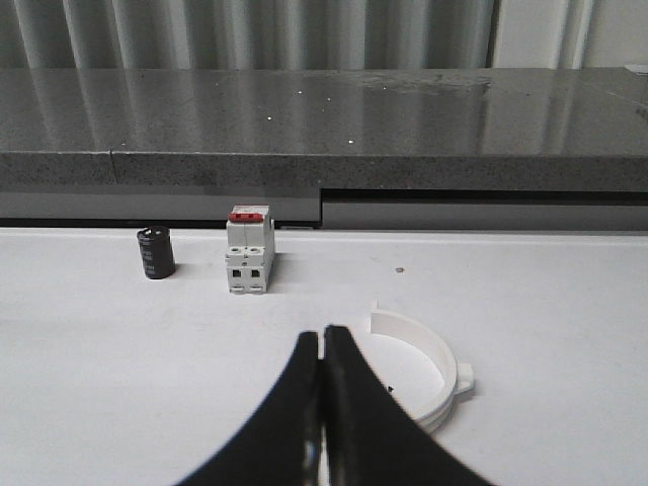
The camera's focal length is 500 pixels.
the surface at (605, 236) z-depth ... 22 in
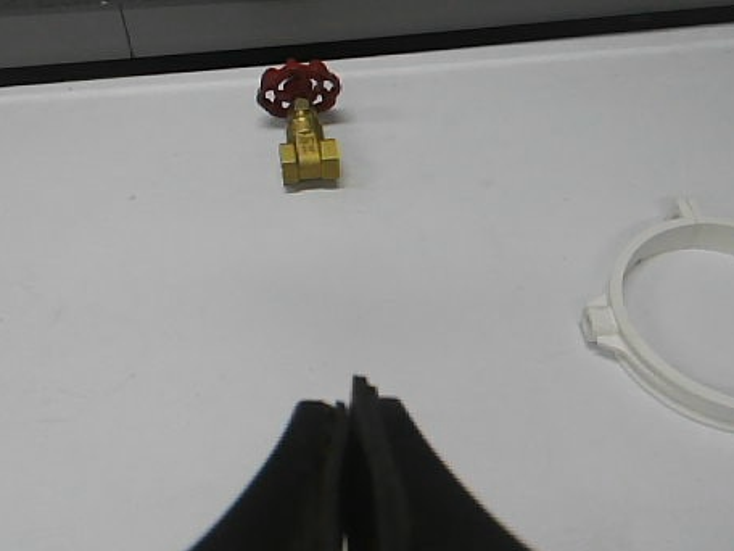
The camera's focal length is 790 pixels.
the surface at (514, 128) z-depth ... 20 in
